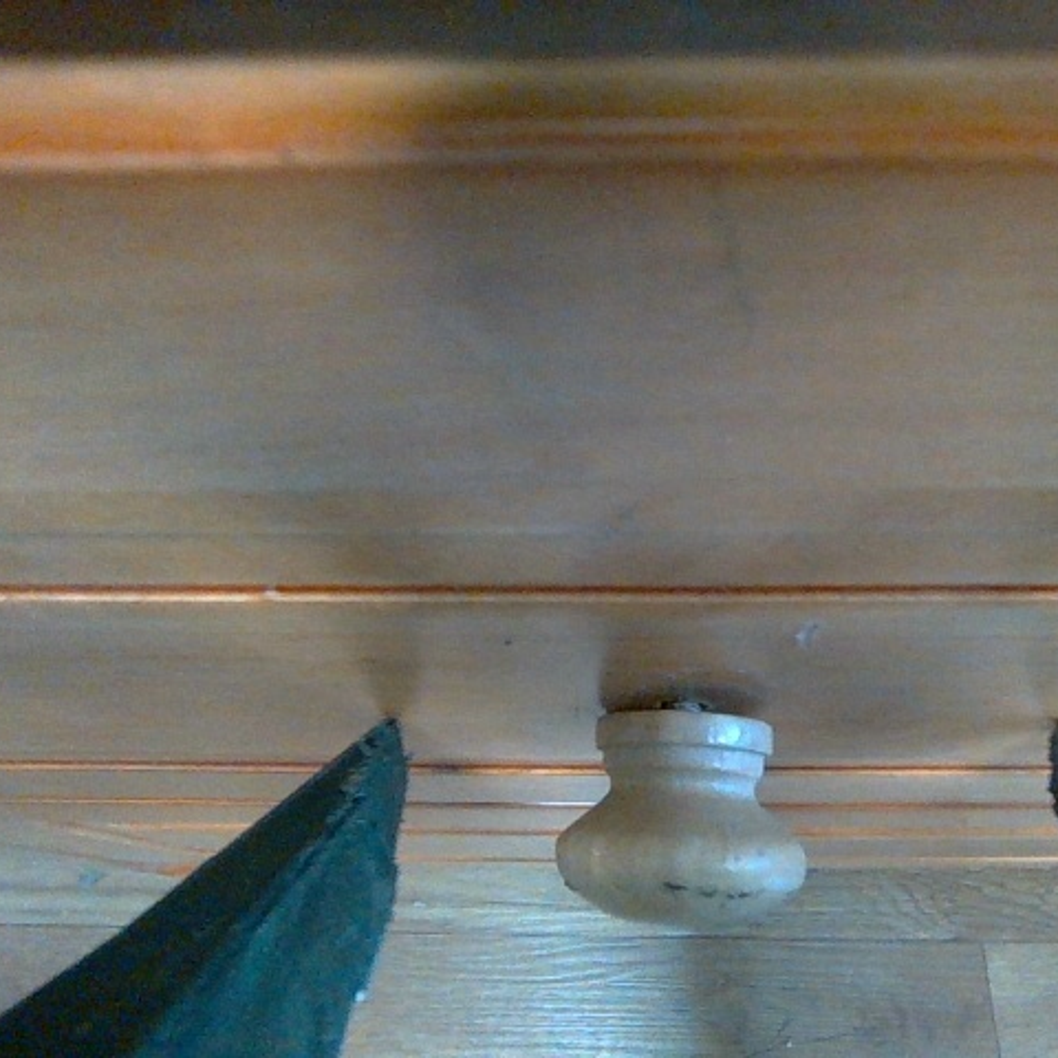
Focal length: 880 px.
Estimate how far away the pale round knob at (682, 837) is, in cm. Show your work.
Real size ≈ 2.1 cm
Opposite edges: (682, 704), (682, 924)
Size in pixels = 924 - 704 = 220 px
Distance = focal length * real size / size in pixels = 880 * 2.1 / 220 = 8.4 cm
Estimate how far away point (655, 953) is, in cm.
38.1
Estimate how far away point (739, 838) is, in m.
0.087
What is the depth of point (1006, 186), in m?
0.032
